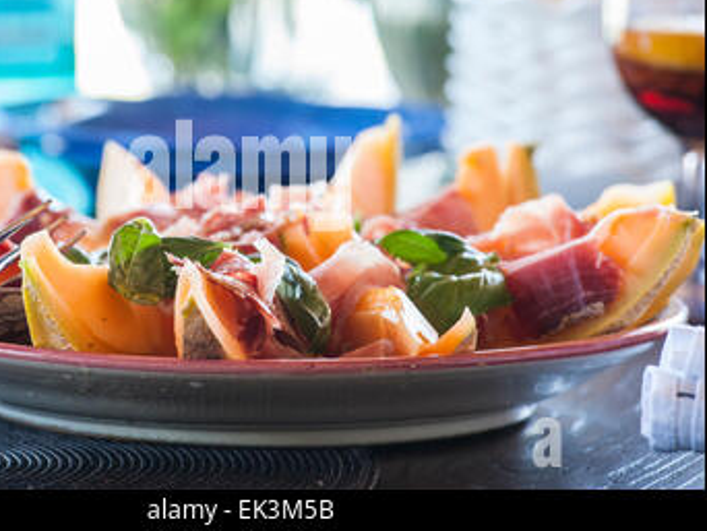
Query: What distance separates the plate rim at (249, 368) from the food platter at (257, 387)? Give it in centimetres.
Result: 1.1 centimeters.
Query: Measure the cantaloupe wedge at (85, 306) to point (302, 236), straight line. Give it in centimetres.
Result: 12.8 centimeters.
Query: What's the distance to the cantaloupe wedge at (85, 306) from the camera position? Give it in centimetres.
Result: 90.4 centimeters.
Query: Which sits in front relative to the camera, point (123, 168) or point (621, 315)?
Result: Point (621, 315).
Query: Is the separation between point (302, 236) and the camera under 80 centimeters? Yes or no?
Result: No.
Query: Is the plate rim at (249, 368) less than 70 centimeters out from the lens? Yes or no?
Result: No.
